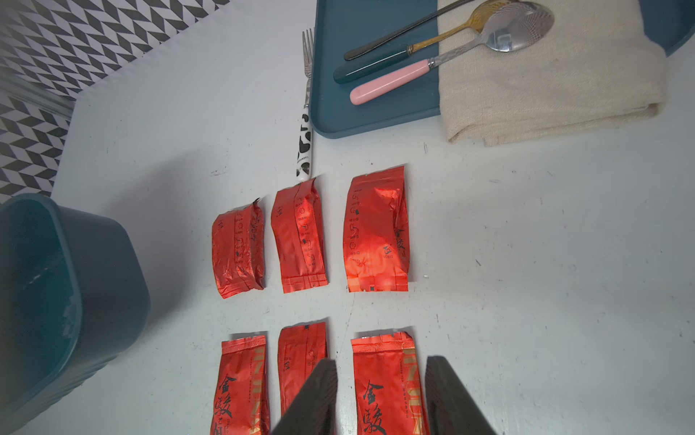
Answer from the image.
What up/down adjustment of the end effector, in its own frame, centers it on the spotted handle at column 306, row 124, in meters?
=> 0.060 m up
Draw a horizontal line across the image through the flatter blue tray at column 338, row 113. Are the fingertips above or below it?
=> below
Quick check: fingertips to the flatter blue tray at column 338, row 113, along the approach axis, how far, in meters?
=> 0.227 m
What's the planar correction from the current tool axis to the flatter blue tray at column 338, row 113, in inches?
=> 1.2 in to the left / 2.8 in up
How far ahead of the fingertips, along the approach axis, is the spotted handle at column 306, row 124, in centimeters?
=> 23.5 cm
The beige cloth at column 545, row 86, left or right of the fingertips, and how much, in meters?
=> 0.132 m to the right
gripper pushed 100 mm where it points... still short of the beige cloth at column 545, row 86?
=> yes
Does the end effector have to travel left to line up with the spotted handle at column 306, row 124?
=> yes
